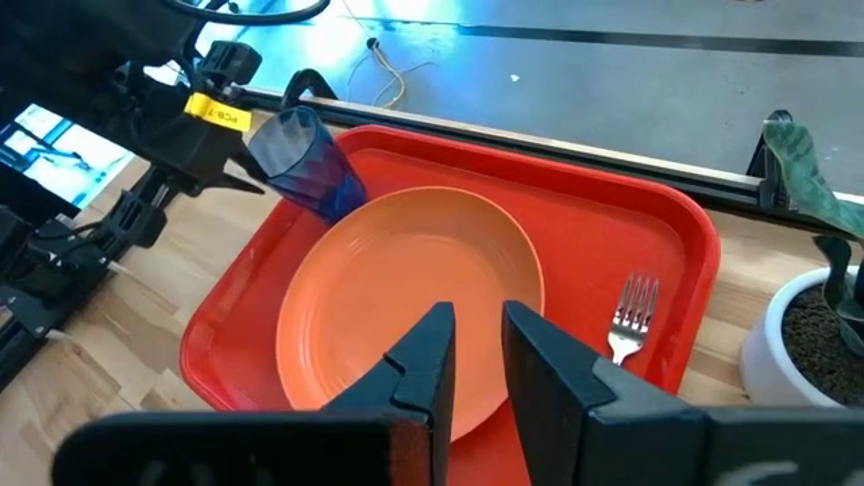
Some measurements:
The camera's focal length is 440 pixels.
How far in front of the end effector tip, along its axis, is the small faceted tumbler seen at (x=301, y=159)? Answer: 31.5 centimeters
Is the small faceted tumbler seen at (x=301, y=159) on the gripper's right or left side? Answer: left
